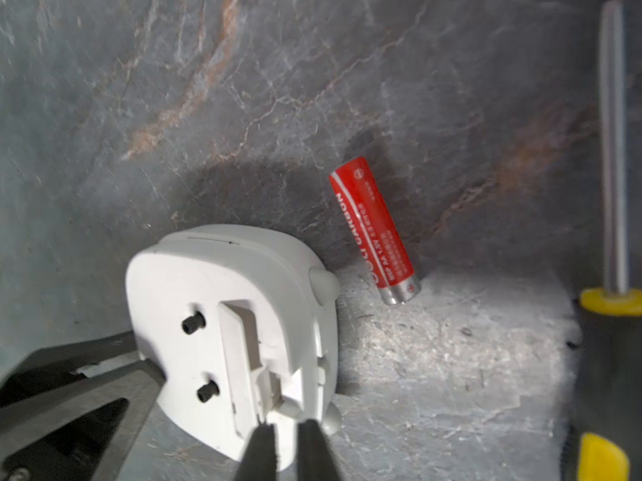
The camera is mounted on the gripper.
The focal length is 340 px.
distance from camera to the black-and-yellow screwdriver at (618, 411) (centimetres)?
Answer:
About 8.6 centimetres.
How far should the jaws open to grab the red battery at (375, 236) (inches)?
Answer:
About 0.5 inches.
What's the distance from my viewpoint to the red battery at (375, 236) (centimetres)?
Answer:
About 11.1 centimetres.
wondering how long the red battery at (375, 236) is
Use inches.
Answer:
About 1.9 inches.
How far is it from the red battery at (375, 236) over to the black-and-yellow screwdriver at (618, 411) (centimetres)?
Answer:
About 7.5 centimetres.
